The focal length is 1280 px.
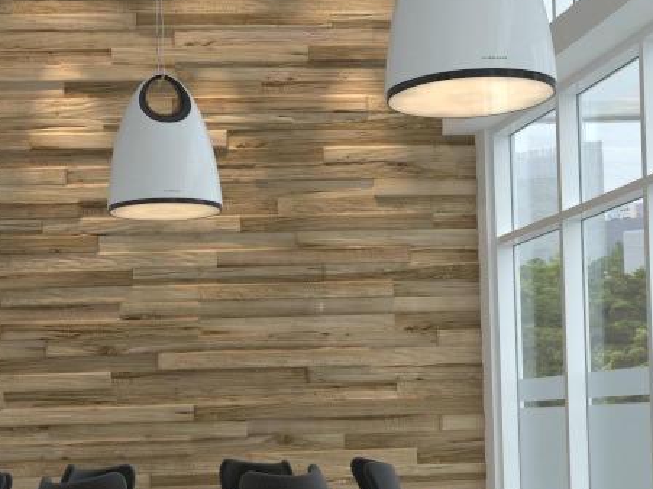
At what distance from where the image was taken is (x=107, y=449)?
12.4 metres

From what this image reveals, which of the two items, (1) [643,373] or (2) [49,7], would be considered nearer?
(1) [643,373]

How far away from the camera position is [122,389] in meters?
12.5

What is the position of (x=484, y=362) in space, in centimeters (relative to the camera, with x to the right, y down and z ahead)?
(158, 118, 1290)

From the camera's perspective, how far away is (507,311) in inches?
502

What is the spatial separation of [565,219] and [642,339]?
1518 millimetres

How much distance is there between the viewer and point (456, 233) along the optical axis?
42.9 feet

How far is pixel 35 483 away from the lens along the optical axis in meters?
12.3

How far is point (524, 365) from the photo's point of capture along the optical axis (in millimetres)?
12487

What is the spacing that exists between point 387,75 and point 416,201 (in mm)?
6405

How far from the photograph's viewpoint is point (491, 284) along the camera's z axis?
1282 centimetres

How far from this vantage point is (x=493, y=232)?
42.3ft

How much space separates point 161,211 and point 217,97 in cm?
333

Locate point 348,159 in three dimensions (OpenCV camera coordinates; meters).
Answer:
(0.21, -0.83, 13.05)

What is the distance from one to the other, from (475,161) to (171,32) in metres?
3.29

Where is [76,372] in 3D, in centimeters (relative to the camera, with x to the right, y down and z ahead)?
(-246, 125, 1246)

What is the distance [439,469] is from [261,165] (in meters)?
3.51

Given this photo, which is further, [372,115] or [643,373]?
[372,115]

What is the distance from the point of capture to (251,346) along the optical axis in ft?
41.6

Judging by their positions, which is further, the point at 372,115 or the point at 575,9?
the point at 372,115

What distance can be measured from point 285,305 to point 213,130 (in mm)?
1873
